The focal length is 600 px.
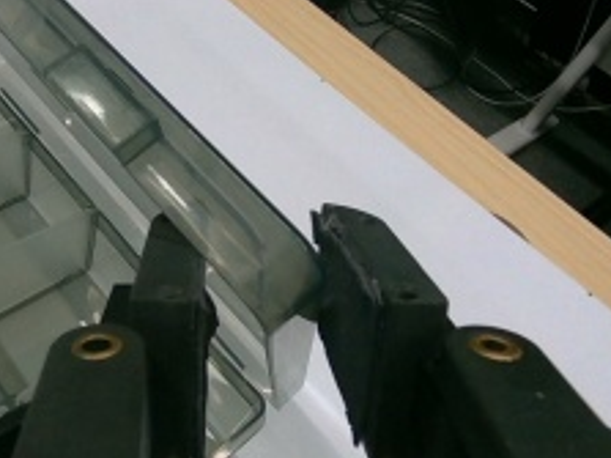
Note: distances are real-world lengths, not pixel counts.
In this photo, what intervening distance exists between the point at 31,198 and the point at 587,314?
290 mm

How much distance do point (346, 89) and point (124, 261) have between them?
26.2 centimetres

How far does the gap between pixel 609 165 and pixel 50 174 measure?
182.4 cm

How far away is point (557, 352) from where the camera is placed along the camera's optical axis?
1.037 ft

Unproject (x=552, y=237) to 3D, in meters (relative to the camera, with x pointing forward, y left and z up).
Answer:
(0.416, -0.157, -0.005)

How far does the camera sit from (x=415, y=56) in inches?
70.73

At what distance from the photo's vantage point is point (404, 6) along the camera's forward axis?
6.423 feet

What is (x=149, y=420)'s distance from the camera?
0.207ft

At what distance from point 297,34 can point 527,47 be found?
5.749ft

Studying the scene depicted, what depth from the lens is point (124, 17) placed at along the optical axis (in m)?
0.372

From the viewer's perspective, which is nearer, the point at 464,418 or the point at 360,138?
the point at 464,418

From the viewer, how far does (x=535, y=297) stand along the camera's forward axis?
0.335m

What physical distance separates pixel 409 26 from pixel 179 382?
1960mm

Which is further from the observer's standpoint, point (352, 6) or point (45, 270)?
point (352, 6)

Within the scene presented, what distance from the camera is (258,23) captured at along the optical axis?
459 mm

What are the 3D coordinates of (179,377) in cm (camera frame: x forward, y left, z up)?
(7.4, 1.6, -1.9)

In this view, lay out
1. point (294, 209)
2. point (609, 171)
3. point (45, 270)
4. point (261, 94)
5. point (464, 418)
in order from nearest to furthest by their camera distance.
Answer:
point (464, 418)
point (45, 270)
point (294, 209)
point (261, 94)
point (609, 171)

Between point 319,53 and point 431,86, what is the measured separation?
1.339 meters

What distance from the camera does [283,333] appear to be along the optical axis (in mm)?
95

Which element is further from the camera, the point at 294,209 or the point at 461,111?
the point at 461,111

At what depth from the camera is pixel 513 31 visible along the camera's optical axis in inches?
79.67

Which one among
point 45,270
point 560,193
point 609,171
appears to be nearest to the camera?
point 45,270

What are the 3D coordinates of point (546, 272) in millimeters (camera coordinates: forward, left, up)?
(350, -129, -24)
